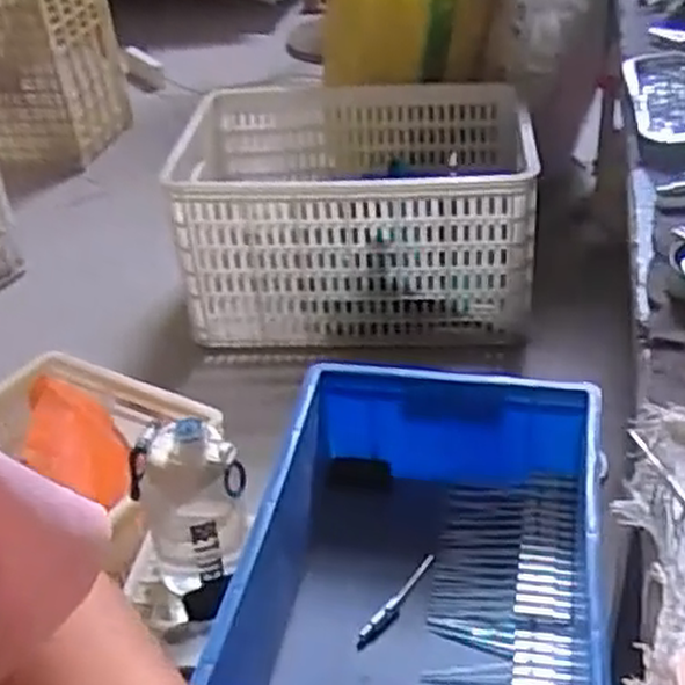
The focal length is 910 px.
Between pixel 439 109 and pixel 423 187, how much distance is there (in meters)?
0.420

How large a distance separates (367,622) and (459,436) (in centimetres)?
22.0

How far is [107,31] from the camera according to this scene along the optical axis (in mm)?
2610

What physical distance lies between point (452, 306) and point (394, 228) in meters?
0.194

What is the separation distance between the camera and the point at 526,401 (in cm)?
93.1

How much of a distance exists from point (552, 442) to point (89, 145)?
1.927m

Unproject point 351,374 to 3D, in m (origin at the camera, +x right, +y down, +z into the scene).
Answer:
(0.010, 0.034, 0.958)

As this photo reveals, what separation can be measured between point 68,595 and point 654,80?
996 millimetres

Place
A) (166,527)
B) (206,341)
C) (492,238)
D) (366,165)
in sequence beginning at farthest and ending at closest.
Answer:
(366,165), (206,341), (492,238), (166,527)

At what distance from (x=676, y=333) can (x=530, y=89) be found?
1509mm

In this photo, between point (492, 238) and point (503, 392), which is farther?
point (492, 238)

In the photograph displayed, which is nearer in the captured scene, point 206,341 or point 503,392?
point 503,392

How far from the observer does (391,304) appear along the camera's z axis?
1.649 metres

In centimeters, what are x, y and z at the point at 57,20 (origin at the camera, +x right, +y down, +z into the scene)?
(-70.9, -80.3, 230.0)

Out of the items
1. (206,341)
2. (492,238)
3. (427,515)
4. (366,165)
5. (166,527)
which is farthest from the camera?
(366,165)

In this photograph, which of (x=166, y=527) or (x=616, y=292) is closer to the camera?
(x=166, y=527)

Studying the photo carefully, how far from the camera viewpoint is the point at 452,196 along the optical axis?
4.922 ft

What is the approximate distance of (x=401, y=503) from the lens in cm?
98.0

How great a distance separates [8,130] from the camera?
2.474 metres

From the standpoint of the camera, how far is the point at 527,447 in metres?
0.951

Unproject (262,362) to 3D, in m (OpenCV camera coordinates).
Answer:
(-0.147, 0.036, 1.690)

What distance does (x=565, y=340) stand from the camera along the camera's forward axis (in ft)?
5.436

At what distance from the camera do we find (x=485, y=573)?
907mm
